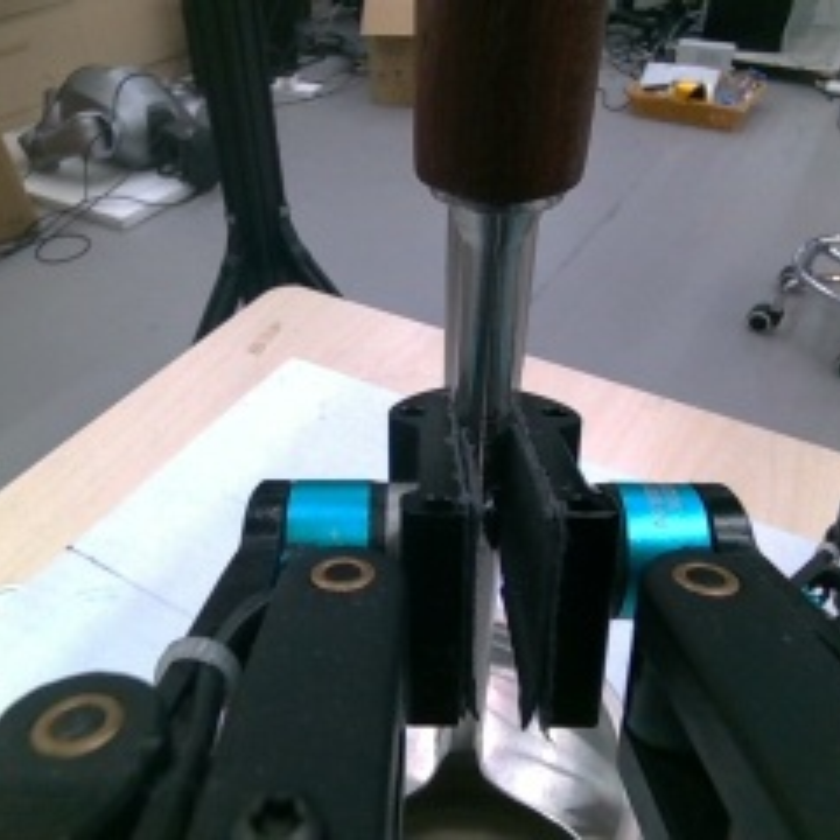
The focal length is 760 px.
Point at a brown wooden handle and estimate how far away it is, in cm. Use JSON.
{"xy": [509, 50], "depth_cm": 7.6}
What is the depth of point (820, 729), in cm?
5.2
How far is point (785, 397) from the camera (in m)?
1.468
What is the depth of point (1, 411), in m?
1.501
